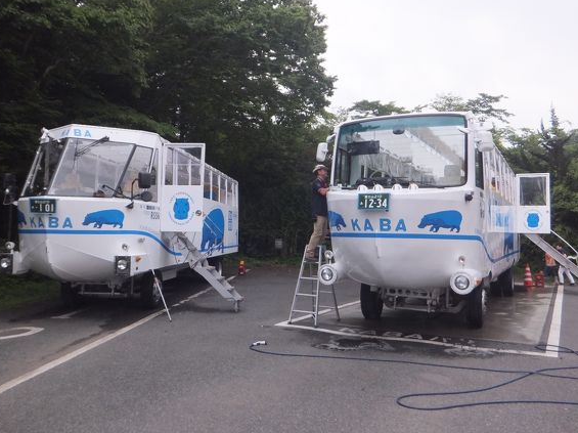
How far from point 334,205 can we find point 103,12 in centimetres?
831

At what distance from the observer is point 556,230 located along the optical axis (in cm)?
2130

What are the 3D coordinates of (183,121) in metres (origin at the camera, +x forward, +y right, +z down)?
(23.49, -4.52, -4.08)

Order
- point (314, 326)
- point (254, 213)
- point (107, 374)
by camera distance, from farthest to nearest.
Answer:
point (254, 213) → point (314, 326) → point (107, 374)

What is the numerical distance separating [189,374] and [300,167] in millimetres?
22539

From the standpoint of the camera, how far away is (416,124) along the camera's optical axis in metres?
8.13

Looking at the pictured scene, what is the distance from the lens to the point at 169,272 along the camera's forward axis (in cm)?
1221

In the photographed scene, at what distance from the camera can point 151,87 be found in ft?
67.1

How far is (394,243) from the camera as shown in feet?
25.3

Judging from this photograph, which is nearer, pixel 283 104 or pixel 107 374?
pixel 107 374

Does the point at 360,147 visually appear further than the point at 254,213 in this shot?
No

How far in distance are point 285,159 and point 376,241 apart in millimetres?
20469

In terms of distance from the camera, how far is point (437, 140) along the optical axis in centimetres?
795

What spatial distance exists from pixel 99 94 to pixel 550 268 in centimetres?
1637

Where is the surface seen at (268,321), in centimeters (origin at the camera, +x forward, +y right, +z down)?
(978, -36, 187)

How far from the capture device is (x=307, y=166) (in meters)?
28.4

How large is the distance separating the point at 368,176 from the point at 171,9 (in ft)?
45.0

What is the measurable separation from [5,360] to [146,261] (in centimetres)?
359

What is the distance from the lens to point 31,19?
1201 cm

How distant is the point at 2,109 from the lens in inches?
501

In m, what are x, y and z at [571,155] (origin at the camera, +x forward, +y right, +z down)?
(22.87, 11.70, -2.55)

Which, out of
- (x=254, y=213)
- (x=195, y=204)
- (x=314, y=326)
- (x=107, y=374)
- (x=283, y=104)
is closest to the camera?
(x=107, y=374)
